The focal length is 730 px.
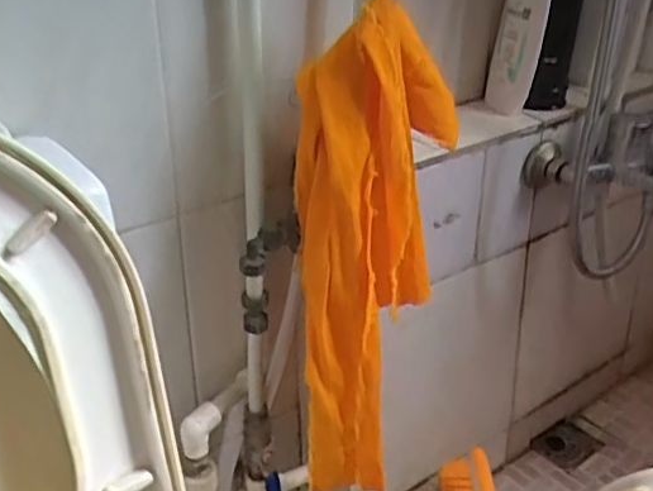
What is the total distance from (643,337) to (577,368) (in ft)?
0.473

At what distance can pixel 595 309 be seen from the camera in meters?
1.080

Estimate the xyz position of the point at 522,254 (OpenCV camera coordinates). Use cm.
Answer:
(24.3, 1.2, 89.9)

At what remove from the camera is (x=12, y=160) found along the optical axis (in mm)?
417

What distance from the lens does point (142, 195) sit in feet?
2.179

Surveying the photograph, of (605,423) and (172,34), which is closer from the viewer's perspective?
(172,34)

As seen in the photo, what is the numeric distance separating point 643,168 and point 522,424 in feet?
1.368

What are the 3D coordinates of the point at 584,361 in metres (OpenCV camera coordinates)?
(0.398, 0.179, 1.119)

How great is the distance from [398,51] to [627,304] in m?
0.684

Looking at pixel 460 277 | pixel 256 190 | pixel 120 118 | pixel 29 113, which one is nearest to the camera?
pixel 29 113

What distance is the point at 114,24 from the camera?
59.0cm

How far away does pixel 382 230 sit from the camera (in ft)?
2.195

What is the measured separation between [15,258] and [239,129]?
0.295 m

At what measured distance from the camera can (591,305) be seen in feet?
3.504

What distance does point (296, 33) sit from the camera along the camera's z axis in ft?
2.227

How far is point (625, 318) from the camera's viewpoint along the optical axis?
1.121 metres

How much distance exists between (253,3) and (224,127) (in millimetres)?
115

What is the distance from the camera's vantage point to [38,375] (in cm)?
45.7

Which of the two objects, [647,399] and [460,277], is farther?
[647,399]

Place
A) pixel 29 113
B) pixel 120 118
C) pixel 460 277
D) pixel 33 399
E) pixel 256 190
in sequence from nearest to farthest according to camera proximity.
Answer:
pixel 33 399 < pixel 29 113 < pixel 120 118 < pixel 256 190 < pixel 460 277

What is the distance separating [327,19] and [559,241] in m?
0.413

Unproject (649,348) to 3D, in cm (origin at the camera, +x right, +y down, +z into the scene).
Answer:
(53.0, 16.9, 118.4)

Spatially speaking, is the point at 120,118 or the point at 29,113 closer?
the point at 29,113
